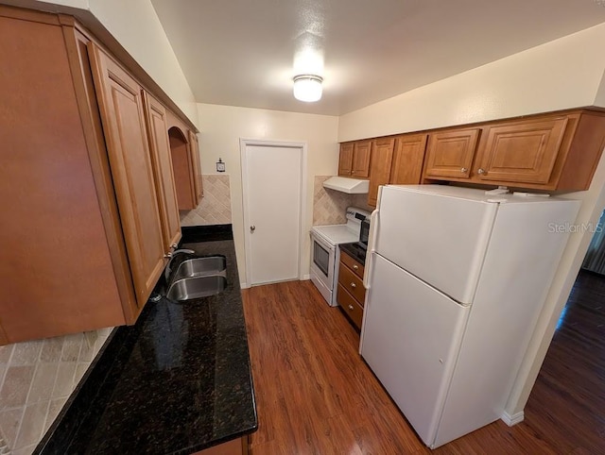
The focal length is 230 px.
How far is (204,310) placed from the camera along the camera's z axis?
1.44 meters

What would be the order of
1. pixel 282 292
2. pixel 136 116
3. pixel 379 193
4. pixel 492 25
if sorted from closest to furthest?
1. pixel 136 116
2. pixel 492 25
3. pixel 379 193
4. pixel 282 292

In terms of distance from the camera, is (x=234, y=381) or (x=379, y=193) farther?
(x=379, y=193)

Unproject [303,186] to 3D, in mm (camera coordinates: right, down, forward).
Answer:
(19, -562, 3090)

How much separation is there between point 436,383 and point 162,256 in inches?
66.9

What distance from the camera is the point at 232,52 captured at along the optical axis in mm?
1388

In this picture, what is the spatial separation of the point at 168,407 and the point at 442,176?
213cm

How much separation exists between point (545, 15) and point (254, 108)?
7.91 ft

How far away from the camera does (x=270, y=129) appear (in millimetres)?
2820

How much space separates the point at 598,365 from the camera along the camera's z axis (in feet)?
6.86

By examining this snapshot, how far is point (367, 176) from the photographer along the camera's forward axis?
2.58 m

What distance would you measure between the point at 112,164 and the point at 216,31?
1.01 meters

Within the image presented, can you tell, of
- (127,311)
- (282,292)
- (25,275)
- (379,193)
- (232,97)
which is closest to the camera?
(25,275)

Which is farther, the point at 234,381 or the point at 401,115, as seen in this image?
the point at 401,115

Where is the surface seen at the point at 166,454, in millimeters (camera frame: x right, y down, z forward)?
(-432, 723, 720)

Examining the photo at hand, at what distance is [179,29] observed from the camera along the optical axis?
115 cm

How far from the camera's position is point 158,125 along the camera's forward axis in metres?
1.13

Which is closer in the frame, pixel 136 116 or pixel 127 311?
pixel 127 311

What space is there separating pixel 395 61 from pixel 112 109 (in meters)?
1.57

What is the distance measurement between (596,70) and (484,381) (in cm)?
174

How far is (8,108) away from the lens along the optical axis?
1.62 feet

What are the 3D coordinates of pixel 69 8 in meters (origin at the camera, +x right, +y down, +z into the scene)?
(-0.48, -0.45, 0.47)

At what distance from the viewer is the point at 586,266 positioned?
387cm
